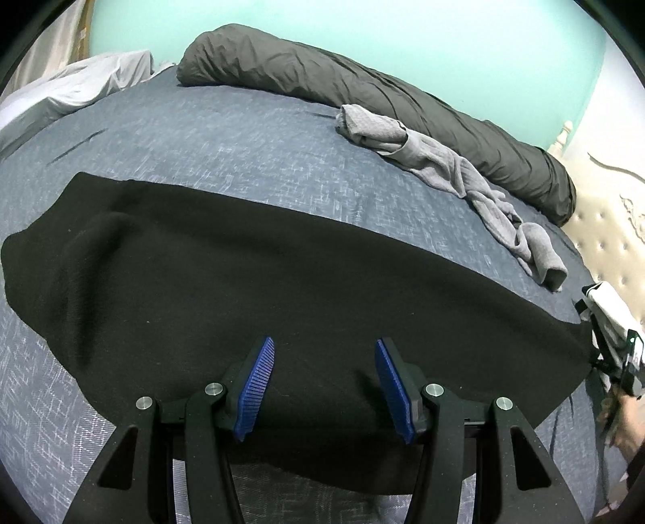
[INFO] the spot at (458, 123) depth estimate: 687 millimeters.
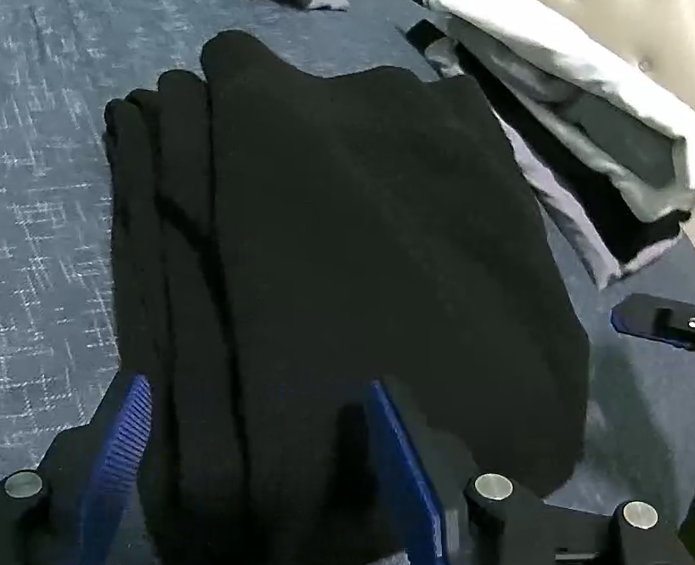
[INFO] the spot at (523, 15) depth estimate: 483 millimeters.
